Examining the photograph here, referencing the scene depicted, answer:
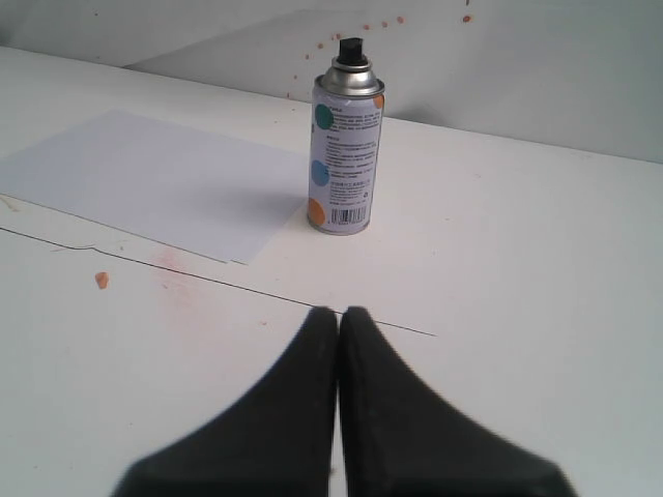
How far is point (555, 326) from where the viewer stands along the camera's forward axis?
1.296 ft

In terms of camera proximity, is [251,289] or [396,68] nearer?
[251,289]

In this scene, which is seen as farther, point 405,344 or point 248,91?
point 248,91

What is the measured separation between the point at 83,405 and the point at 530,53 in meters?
0.60

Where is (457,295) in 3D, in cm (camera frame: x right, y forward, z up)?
(10.3, 41.7, -5.5)

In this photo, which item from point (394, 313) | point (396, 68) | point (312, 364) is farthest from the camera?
point (396, 68)

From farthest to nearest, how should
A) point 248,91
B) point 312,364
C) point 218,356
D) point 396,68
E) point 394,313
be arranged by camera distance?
point 248,91 → point 396,68 → point 394,313 → point 218,356 → point 312,364

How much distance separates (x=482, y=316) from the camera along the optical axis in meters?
0.40

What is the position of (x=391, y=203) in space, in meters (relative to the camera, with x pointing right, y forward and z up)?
(0.063, 0.529, 0.026)

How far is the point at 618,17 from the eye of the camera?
581 millimetres

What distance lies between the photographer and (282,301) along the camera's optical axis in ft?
1.30

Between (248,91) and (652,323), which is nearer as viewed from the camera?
(652,323)

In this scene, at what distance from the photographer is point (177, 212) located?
488mm

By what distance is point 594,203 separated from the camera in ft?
1.83

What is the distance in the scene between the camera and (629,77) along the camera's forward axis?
612mm

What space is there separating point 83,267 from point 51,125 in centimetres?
29.4

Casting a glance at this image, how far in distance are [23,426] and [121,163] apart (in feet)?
1.07

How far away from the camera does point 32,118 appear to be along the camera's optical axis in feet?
2.09

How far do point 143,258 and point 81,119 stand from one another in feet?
1.02

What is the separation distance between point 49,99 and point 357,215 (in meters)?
0.49

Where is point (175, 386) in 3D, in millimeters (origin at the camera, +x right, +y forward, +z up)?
(-99, 327, -101)

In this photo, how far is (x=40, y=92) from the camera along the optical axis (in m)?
0.71

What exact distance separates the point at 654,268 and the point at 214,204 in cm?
41.3
